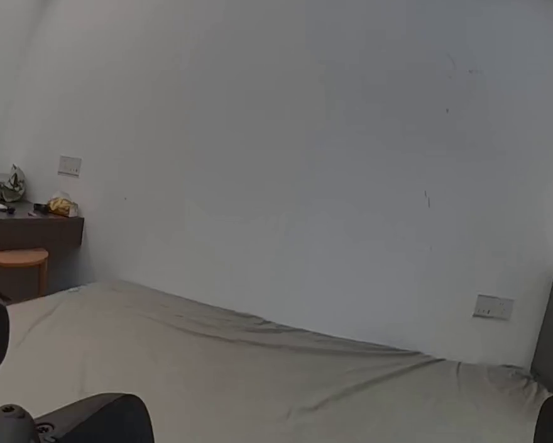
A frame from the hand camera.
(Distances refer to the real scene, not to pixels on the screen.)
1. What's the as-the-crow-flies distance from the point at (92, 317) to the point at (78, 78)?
1.39 m
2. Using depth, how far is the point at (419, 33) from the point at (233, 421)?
1.62 m
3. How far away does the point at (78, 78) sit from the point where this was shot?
1.78 m
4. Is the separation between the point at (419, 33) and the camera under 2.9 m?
yes
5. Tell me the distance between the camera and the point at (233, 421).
0.75 m
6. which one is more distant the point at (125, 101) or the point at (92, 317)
the point at (125, 101)
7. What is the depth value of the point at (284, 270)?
1.49 m
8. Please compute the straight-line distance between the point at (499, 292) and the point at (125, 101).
1.99 m
